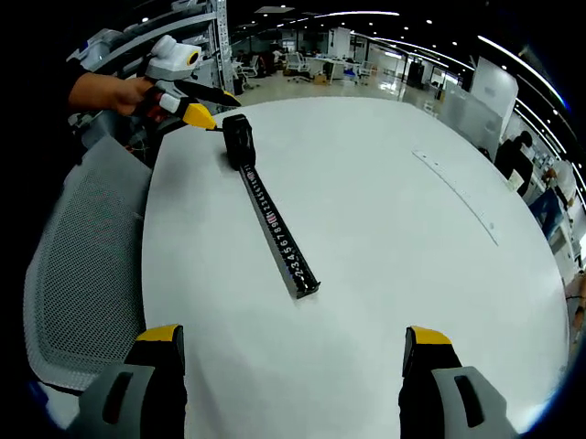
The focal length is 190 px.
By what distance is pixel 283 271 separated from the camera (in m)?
0.215

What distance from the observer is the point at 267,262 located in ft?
0.723

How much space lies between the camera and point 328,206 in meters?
0.267

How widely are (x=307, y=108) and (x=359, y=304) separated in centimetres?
53.4

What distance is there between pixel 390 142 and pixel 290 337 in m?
0.444

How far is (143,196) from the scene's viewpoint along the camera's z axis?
30.9cm

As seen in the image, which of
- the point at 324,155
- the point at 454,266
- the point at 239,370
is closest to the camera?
the point at 239,370

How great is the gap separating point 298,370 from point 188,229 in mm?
230

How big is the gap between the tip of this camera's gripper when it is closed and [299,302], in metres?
0.071

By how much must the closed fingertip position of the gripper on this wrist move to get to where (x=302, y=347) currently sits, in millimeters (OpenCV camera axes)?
(2, 54, 43)

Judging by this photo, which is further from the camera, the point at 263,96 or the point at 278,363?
the point at 263,96

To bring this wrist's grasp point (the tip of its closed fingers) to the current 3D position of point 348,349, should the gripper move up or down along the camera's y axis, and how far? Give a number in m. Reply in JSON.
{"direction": "down", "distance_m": 0.059}

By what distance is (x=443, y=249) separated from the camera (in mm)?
226

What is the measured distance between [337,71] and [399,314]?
4575 millimetres

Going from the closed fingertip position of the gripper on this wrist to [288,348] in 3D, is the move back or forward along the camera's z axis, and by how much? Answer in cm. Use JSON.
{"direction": "forward", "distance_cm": 4.2}

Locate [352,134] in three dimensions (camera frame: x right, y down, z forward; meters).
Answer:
(0.128, -0.222, 0.392)

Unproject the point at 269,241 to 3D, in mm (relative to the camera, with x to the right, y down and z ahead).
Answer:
(-32, 13, 232)

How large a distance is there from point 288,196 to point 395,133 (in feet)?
1.195

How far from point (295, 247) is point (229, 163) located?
0.724ft

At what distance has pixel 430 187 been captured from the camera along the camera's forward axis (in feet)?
0.976

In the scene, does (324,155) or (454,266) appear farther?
(324,155)

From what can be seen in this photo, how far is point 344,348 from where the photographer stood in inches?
6.53

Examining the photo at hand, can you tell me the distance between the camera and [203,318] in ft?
0.594

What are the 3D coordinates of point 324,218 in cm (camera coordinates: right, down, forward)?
(3.8, -1.8, 25.6)

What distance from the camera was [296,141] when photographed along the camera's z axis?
0.369 m

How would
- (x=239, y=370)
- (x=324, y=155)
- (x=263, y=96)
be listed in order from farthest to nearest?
1. (x=263, y=96)
2. (x=324, y=155)
3. (x=239, y=370)

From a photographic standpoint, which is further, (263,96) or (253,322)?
(263,96)
